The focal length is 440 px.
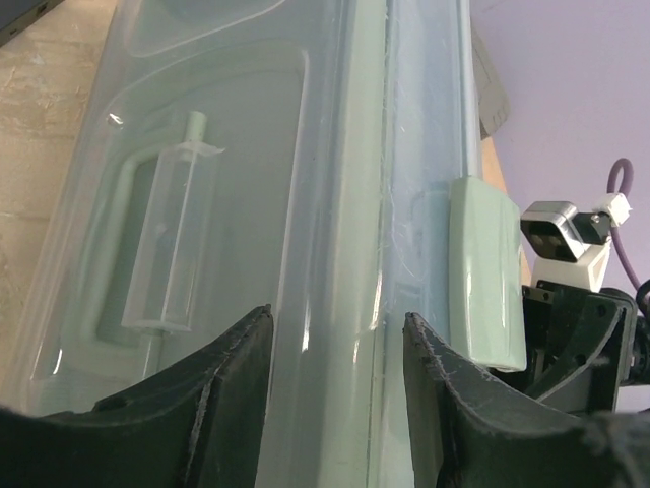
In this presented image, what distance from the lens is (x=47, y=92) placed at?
31.4 centimetres

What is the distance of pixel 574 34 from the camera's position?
2.084 ft

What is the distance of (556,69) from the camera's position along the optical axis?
2.180ft

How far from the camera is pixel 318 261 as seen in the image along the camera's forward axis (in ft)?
0.444

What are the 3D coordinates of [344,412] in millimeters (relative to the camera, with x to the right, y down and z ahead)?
(6, 47, 122)

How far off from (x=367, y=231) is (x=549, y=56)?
0.696 meters

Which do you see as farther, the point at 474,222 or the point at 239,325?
the point at 474,222

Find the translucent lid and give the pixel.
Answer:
(232, 183)

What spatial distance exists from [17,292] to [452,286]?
0.265 metres

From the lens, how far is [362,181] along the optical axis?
145 millimetres

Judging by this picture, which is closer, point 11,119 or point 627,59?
point 11,119

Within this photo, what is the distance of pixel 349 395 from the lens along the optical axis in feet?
0.406

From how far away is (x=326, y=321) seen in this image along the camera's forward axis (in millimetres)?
129

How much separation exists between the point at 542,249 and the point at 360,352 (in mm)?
245

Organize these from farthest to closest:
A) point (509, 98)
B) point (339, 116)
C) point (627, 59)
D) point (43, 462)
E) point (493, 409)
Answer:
point (509, 98), point (627, 59), point (339, 116), point (493, 409), point (43, 462)

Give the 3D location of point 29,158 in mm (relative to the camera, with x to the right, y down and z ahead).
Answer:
(-191, -56, 300)

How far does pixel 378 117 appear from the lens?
155 mm

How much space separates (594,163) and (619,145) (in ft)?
0.137
